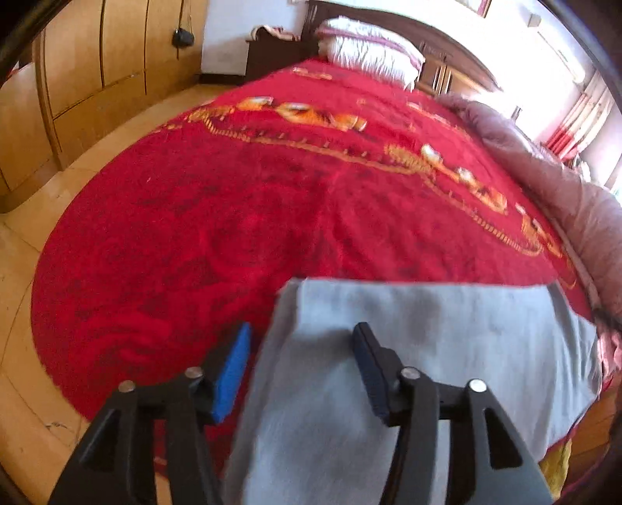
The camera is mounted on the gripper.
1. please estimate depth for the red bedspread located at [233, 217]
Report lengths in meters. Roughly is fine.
0.15 meters
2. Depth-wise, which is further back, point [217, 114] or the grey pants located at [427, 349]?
point [217, 114]
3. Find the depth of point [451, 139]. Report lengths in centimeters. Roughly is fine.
49 centimeters
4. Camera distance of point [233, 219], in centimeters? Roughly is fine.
15 centimeters
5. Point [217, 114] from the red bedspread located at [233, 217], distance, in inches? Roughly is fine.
8 inches
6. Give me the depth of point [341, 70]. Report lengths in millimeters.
866 millimeters
